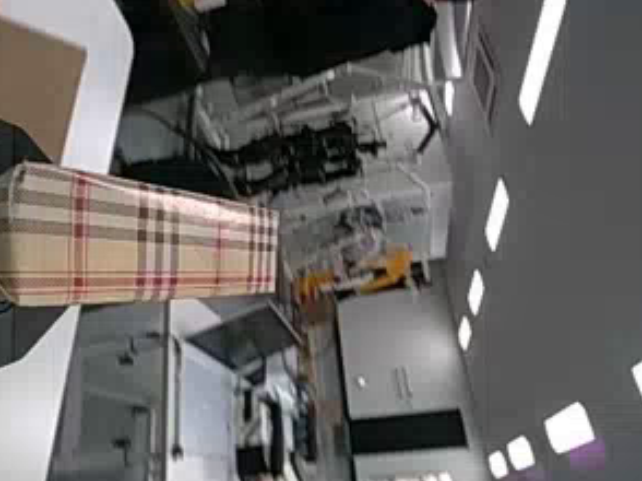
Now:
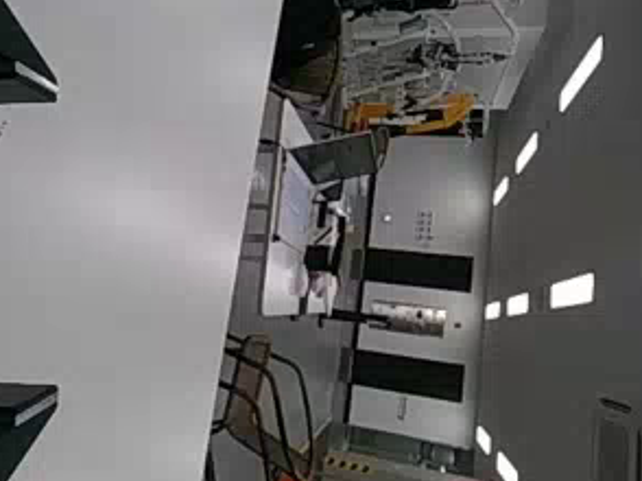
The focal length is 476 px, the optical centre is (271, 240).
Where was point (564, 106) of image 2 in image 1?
[493, 245]
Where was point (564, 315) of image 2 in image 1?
[571, 459]
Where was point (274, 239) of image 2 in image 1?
[174, 453]
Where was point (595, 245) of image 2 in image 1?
[567, 374]
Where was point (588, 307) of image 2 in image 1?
[592, 446]
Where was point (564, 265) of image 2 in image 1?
[550, 402]
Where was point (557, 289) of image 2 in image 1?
[551, 426]
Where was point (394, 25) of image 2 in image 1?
[317, 199]
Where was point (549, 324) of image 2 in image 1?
[560, 472]
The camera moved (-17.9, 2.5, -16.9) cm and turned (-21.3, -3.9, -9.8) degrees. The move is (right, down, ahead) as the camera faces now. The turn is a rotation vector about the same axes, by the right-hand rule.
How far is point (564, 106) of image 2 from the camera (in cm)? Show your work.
In image 1: (493, 245)
Lens distortion: small
Without the rotation = (493, 245) rotated by (21.3, 3.9, 9.8) degrees = (559, 104)
Shift in x = 559 - 564 = -5 px, too small to triangulate
Depth by eye ≈ 553.1 cm
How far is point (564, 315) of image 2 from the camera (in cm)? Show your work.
In image 1: (571, 459)
Lens distortion: small
Without the rotation = (571, 459) rotated by (21.3, 3.9, 9.8) degrees = (557, 319)
Shift in x = 557 - 564 = -7 px, too small to triangulate
Depth by eye ≈ 496.1 cm
